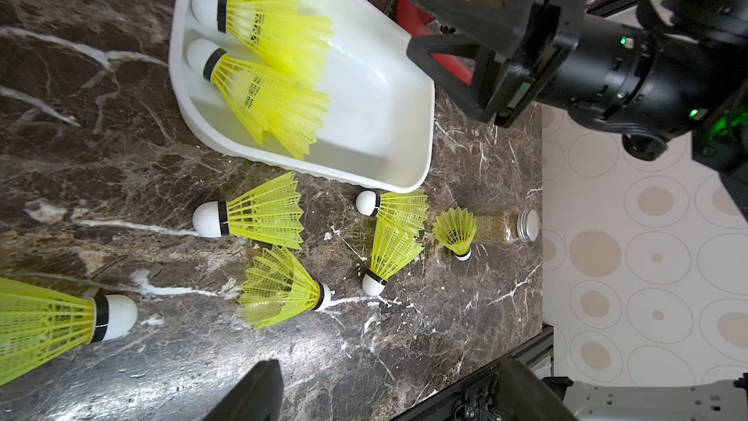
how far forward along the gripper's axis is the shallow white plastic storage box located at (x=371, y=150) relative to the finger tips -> The shallow white plastic storage box located at (x=371, y=150) is 0.286 metres ahead.
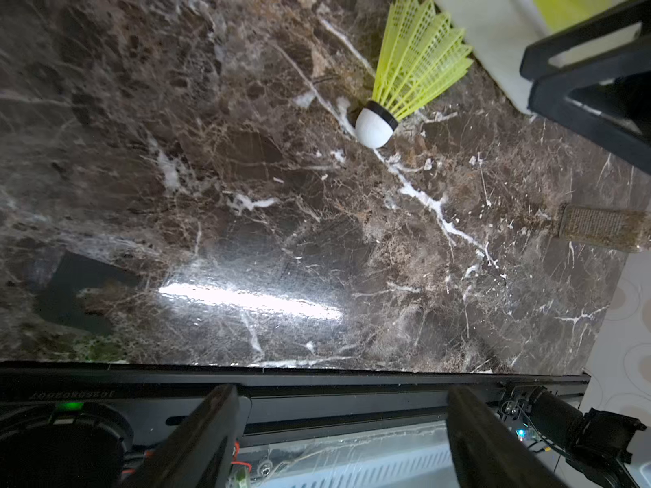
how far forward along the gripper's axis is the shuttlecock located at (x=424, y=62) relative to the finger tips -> The shuttlecock located at (x=424, y=62) is 0.148 metres ahead.
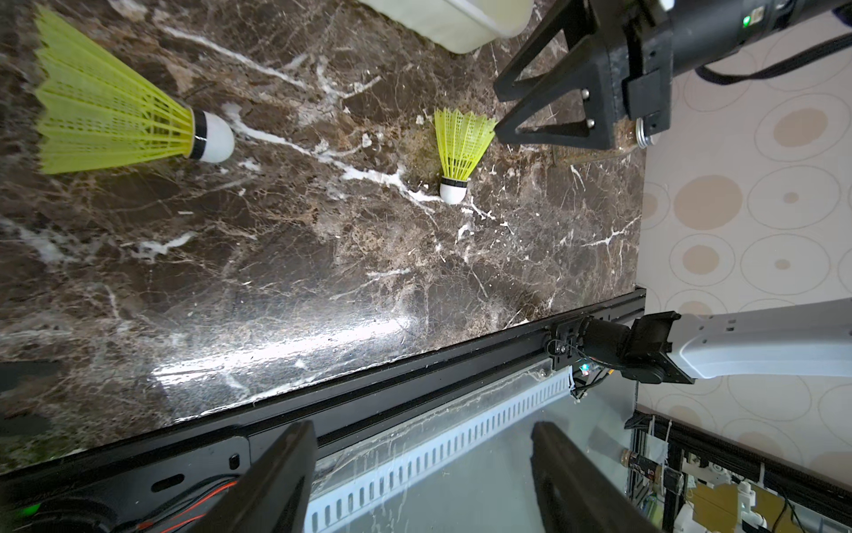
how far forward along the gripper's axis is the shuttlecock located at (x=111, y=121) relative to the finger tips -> The shuttlecock located at (x=111, y=121) is 0.084 metres ahead.
